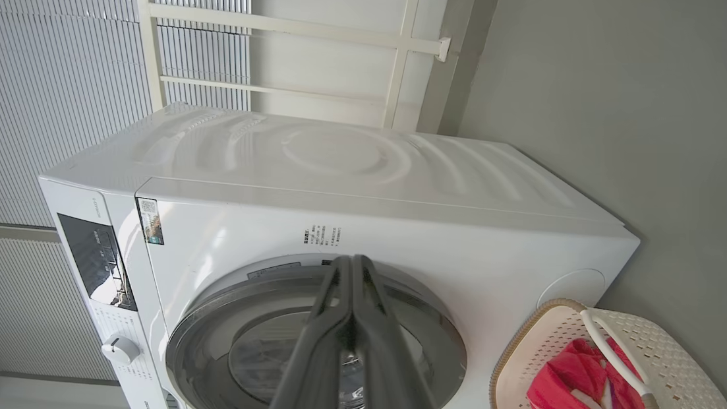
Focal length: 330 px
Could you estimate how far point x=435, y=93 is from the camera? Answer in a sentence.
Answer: The camera is separated from point x=435, y=93 by 117.3 cm.
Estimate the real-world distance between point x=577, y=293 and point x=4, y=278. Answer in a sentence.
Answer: The Euclidean distance from point x=577, y=293 to point x=4, y=278 measures 235.4 cm.
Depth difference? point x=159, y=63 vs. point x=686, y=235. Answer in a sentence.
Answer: In this image, point x=159, y=63 is behind point x=686, y=235 by roughly 62.3 cm.
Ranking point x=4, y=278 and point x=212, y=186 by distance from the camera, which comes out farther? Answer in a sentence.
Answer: Of the two, point x=4, y=278 and point x=212, y=186, the farther is point x=4, y=278.
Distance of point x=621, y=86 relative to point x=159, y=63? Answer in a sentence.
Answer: The distance separating point x=159, y=63 and point x=621, y=86 is roughly 125.9 cm.
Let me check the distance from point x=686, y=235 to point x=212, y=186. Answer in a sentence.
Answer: Point x=686, y=235 and point x=212, y=186 sit about 62.2 cm from each other.
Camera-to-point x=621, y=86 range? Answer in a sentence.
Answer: The distance from the camera to point x=621, y=86 is 54.3 cm.
